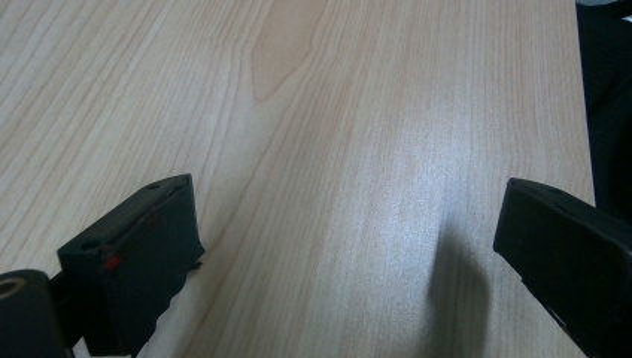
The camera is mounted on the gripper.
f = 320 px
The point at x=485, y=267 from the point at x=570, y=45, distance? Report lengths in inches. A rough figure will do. 4
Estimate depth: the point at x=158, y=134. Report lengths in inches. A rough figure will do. 5
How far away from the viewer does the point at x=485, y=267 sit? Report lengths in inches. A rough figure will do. 4
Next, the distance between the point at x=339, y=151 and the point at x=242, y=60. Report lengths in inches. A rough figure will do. 2
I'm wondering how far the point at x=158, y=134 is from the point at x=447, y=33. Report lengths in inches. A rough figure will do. 5
